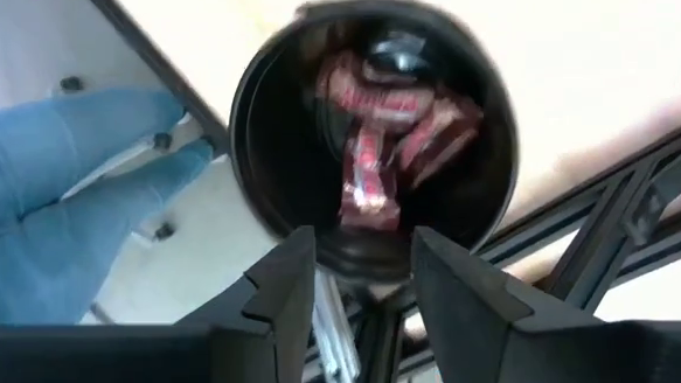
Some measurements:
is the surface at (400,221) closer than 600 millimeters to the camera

yep

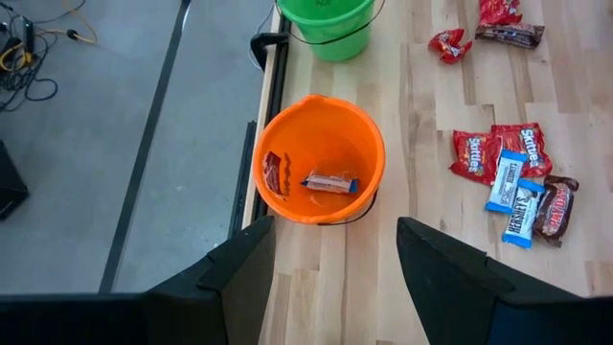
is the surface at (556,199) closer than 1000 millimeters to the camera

yep

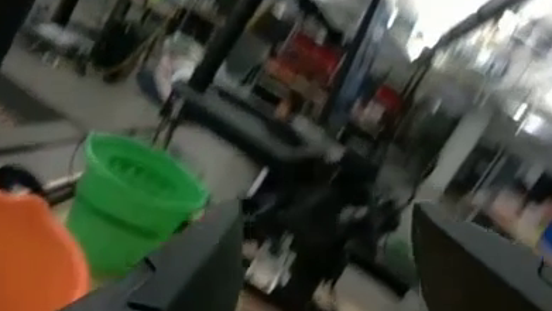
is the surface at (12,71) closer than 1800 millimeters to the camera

nope

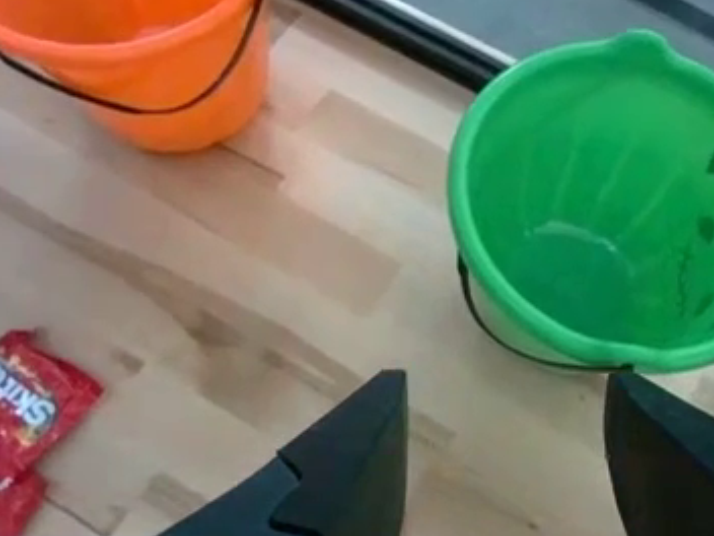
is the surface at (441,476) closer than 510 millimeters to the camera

yep

